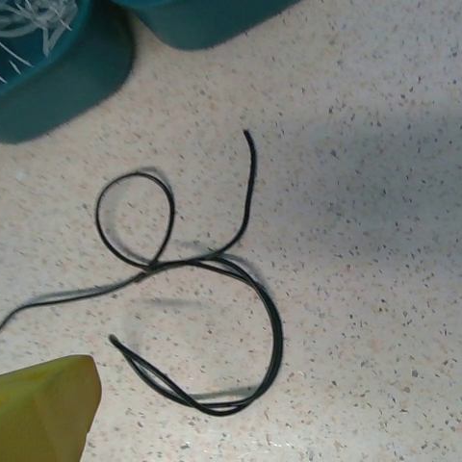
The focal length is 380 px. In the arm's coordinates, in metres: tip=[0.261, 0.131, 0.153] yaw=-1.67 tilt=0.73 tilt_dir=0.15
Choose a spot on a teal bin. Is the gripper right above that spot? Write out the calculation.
Teal bin: at (89, 63)
Spot straight below the gripper: (335, 346)
Gap right in the picture ≈ -0.154 m
Gap up in the picture ≈ 0.187 m
Picture right, in the arm's axes = (cos(yaw), sin(yaw)) = (cos(-1.67), sin(-1.67)) = (-0.099, -0.995)
Picture up, in the arm's axes = (-sin(yaw), cos(yaw)) = (0.995, -0.099)
Move = gap right × picture right + gap up × picture up = -0.154 × (-0.099, -0.995) + 0.187 × (0.995, -0.099) = (0.201, 0.135) m
New position = tip + move = (0.261, 0.131) + (0.201, 0.135) = (0.462, 0.266) m
Length of the move = √(0.201² + 0.135²) = 0.242 m
Lined up (within 0.02 m)? 0.242 ≥ 0.02, so no
